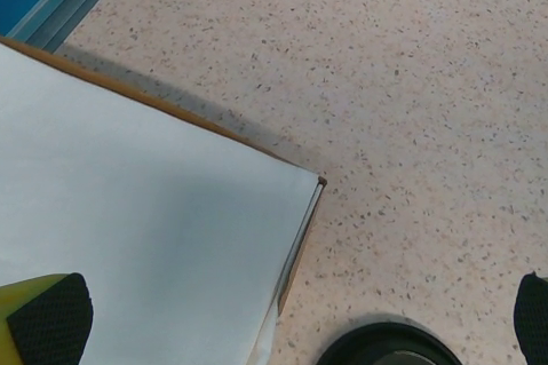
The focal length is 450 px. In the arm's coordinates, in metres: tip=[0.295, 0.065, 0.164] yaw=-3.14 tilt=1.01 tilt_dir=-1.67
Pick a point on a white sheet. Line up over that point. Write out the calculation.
White sheet: pixel (61, 176)
Spot straight below the gripper: (263, 346)
Error right in the image ≈ -0.092 m
Error up in the image ≈ 0.064 m
Image right, in the arm's axes = (cos(yaw), sin(yaw)) = (cos(-3.14), sin(-3.14)) = (-1.000, -0.002)
Image up, in the arm's axes = (-sin(yaw), cos(yaw)) = (0.002, -1.000)
Move = error right × image right + error up × image up = -0.092 × (-1.000, -0.002) + 0.064 × (0.002, -1.000) = (0.092, -0.064) m
Target = tip + move = (0.295, 0.065) + (0.092, -0.064) = (0.387, 0.001) m
Length of the move = √(0.092² + (-0.064)²) = 0.112 m
Lined up before the move (within 0.02 m)? 0.112 ≥ 0.02, so no
